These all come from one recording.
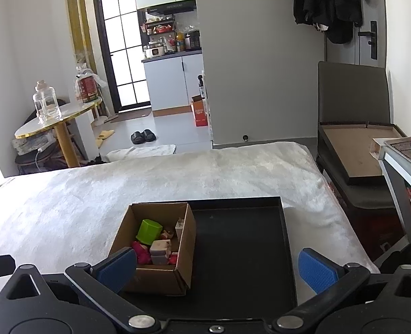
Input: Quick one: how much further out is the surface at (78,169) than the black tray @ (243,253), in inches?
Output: 20.8 in
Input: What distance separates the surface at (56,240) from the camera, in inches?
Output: 25.0 in
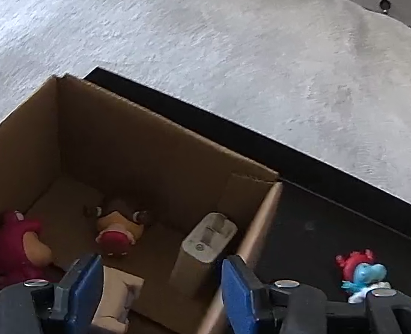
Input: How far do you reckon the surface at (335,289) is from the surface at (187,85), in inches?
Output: 9.3 in
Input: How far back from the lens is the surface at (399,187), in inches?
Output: 15.2 in
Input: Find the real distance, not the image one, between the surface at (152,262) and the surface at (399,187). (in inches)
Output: 9.5 in
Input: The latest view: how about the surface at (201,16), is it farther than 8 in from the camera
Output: yes
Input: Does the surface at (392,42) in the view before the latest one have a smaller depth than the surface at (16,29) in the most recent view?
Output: no
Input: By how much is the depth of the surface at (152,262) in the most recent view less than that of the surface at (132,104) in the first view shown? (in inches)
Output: 121.2 in
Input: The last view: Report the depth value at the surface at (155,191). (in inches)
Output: 11.1 in
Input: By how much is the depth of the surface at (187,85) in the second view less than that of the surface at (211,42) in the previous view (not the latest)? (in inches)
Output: 44.9 in
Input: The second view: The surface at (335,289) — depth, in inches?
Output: 11.9 in
